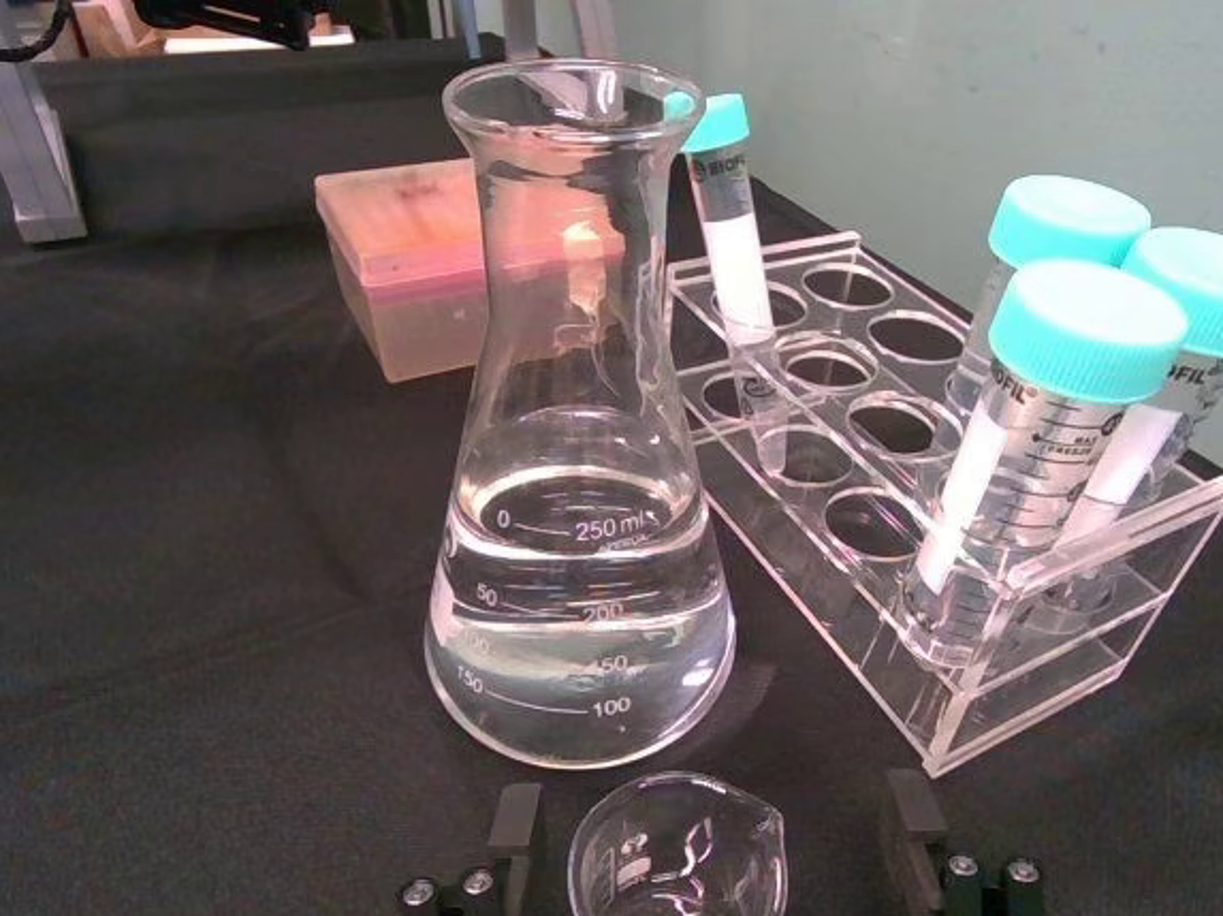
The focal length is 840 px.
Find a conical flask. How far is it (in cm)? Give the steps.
Location: (575, 577)
Edge pixels: (580, 58), (580, 769)
Size in the image = 769 - 58 = 711 px
True size ≈ 15.7 cm
Distance from the camera = focal length × true size / size in the image = 840 × 15.7 / 711 = 18.5 cm
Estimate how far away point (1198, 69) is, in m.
0.53
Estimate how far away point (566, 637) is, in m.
0.19
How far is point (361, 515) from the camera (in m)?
0.28
